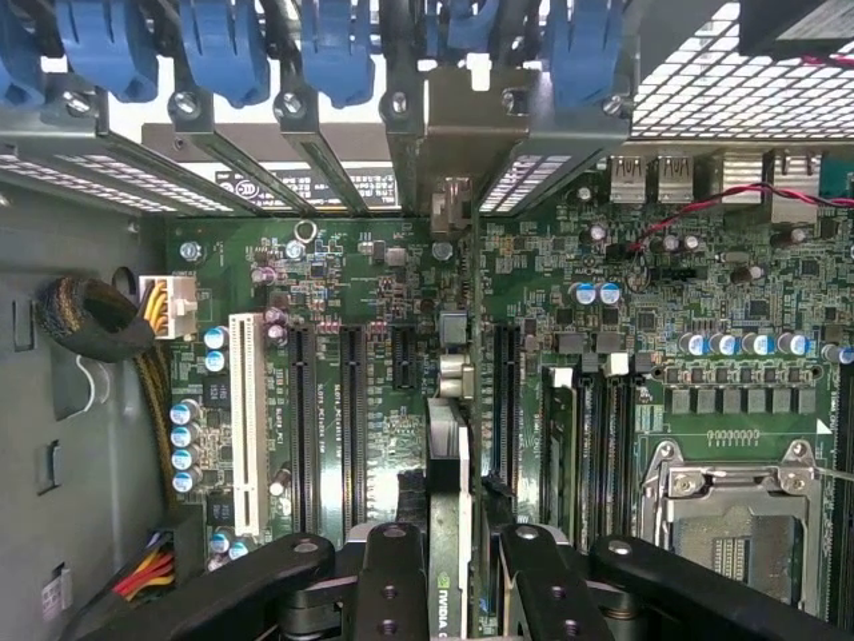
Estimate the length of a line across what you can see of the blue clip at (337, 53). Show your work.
Physical span ≈ 1.1 cm
Opposite edges: (302, 55), (370, 53)
Span in the image = √((370 - 302)² + (55 - 53)²) = 68 px
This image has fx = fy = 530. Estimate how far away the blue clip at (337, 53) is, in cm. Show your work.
Distance from the camera = focal length · physical span / span in the image = 530 · 1.1 / 68 = 8.6 cm
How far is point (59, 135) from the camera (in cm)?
10.0
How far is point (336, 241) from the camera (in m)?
0.208
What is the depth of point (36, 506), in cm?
14.9
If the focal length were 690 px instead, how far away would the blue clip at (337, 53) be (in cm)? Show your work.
Distance from the camera = focal length · physical span / span in the image = 690 · 1.1 / 68 = 11.2 cm
